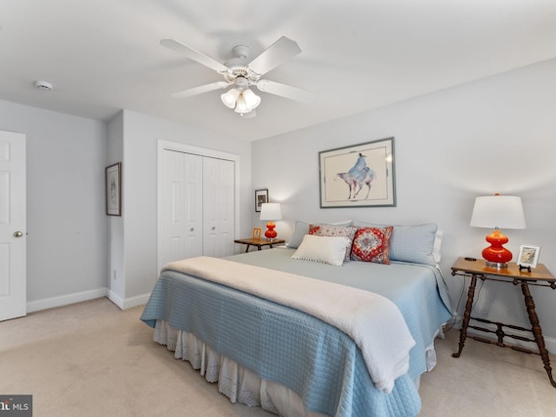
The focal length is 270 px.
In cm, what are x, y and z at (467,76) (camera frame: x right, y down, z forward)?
(170, -118, 246)

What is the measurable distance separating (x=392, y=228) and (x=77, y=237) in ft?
12.4

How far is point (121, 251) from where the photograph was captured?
329cm

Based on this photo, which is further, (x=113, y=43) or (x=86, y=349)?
(x=86, y=349)

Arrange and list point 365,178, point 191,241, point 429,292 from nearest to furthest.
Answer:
1. point 429,292
2. point 365,178
3. point 191,241

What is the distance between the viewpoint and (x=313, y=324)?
1380mm

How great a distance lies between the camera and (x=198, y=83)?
2528mm

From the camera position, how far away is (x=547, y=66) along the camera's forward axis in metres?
2.22

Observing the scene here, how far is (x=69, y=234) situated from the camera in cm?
345

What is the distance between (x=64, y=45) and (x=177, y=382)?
8.24 ft

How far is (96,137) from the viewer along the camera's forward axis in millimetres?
3630

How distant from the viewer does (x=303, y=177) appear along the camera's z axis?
3.95 meters

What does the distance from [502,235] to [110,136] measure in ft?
14.6

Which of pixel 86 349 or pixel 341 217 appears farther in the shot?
pixel 341 217

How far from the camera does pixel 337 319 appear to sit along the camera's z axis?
1.31 metres

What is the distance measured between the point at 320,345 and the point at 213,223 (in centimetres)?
312

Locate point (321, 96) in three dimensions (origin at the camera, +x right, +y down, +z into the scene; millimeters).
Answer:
(456, -1165, 2840)

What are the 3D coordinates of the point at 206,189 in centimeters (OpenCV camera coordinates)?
(-106, -28, 407)

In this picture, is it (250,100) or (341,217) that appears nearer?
(250,100)

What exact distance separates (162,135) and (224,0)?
7.73 feet

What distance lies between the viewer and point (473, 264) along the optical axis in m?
2.31

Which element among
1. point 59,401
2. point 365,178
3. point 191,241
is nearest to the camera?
point 59,401

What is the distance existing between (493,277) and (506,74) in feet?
5.86
